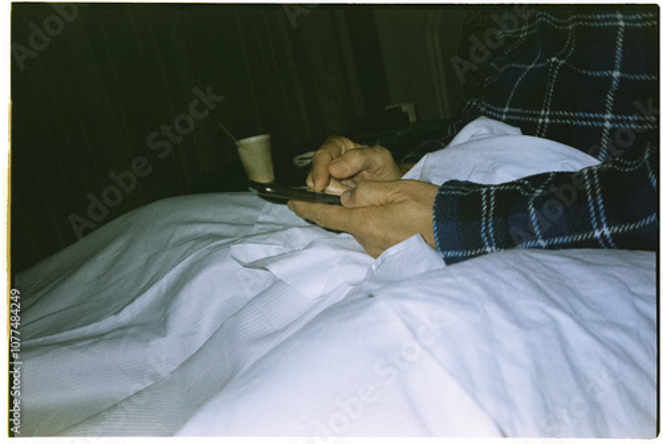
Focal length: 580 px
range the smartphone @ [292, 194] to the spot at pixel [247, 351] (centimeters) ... 27.1
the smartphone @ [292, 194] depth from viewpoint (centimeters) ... 88.3
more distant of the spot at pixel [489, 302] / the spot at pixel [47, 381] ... spot at pixel [47, 381]
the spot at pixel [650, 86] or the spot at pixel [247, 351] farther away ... spot at pixel [650, 86]
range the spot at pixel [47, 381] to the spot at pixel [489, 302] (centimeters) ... 58.6
